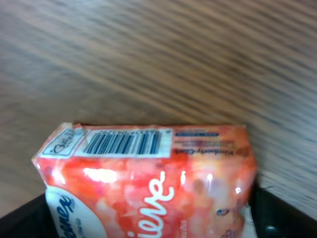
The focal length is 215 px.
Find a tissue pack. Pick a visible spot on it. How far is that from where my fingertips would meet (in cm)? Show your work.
Where the fingertips would meet: pixel (158, 197), depth: about 9.5 cm
Tissue pack: pixel (147, 179), depth: about 6.5 cm
Forward = object depth - fingertip depth = 6.5 - 9.5 = -3.0 cm
Right of the fingertips: about -0.3 cm
Down from the fingertips: about -1.7 cm
Distance = sqrt(forward^2 + right^2 + down^2) = sqrt((-3.0)^2 + (-0.3)^2 + (-1.7)^2) = 3.5 cm
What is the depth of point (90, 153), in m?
0.071
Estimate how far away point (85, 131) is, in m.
0.083
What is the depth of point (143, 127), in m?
0.086
